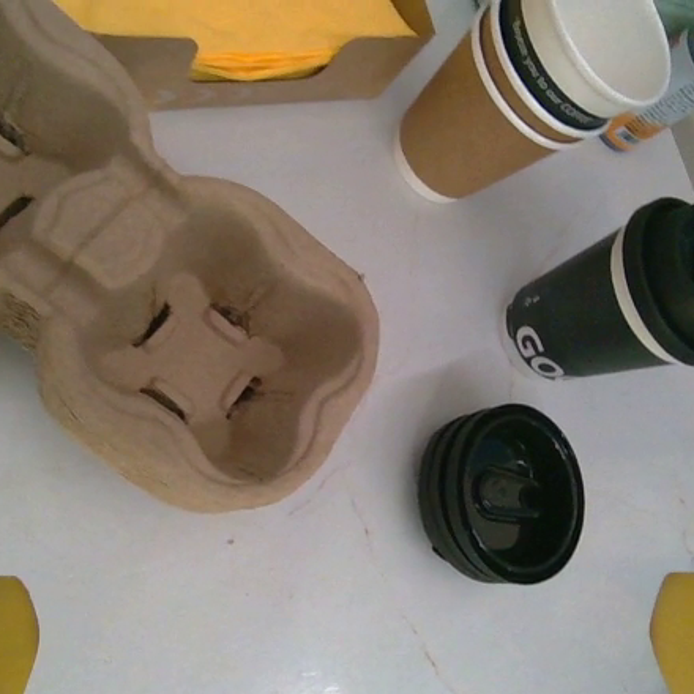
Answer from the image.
<question>Is the tan paper cup at (469, 133) beyond where the jaws end up after a 200 mm advance along their pointing direction? Reply YES or NO.</question>
<answer>YES.</answer>
<question>Which way should I jog the tool to line it up with the black lid at (690, 272), left or right?</question>
<answer>Right.</answer>
<question>Give me the side offset to the tan paper cup at (469, 133), measured from the fingertips.</question>
<answer>Right: 68 mm.</answer>
<question>Gripper frame: the tan paper cup at (469, 133)'s up/down offset from the tool axis?</question>
<answer>Up: 47 mm.</answer>
<question>would 400 mm of forward travel leave the gripper short of the black lid at (690, 272)
Reply YES or NO.</question>
<answer>NO.</answer>
